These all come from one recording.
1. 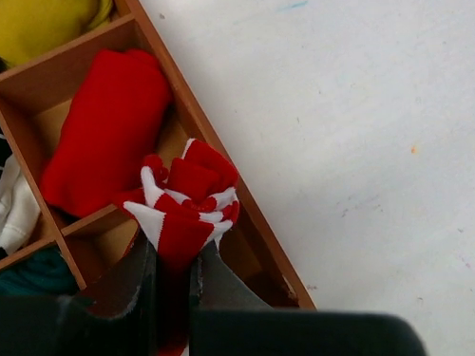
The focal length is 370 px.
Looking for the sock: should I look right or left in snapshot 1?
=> Left.
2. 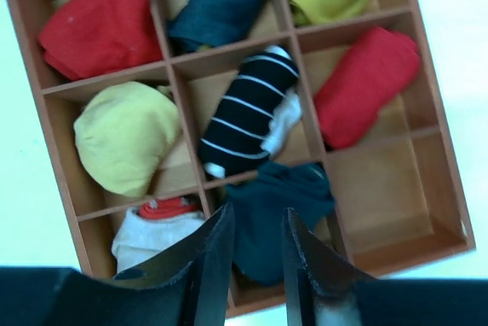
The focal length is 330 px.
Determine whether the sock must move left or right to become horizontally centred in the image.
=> Left.
